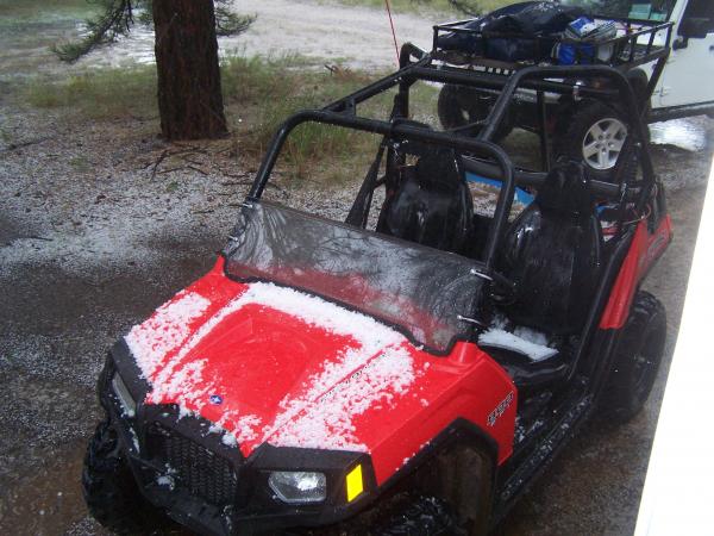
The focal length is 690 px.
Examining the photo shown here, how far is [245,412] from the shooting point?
2.12 metres

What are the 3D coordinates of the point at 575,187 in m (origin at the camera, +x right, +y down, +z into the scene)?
(0.97, -0.36, 3.04)

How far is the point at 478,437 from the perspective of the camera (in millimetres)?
2303

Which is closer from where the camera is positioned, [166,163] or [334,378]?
[334,378]

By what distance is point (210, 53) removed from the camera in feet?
23.7

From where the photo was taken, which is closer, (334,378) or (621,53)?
(334,378)

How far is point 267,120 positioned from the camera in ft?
24.5

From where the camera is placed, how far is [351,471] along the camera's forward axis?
1983 mm

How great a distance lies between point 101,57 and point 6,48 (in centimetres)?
213

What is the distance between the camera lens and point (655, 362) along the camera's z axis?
3.50 meters

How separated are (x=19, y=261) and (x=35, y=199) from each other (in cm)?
124

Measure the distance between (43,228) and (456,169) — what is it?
3.94m

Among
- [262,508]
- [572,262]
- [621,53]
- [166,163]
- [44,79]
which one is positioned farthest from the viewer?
[44,79]

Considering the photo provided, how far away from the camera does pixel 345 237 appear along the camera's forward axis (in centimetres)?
271

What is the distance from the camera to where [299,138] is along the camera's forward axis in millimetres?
7129

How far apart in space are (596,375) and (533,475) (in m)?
0.61

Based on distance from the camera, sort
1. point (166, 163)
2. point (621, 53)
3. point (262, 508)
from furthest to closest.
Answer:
point (166, 163) > point (621, 53) > point (262, 508)

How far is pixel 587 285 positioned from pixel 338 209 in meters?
3.28

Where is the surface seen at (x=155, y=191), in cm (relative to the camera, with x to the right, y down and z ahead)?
(-187, -71, 639)

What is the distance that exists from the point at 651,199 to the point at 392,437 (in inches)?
82.3

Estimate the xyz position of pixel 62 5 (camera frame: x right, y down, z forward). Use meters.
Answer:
(-7.26, -6.47, 16.95)

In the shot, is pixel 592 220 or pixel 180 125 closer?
pixel 592 220

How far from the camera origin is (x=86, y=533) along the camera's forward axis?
2844 mm
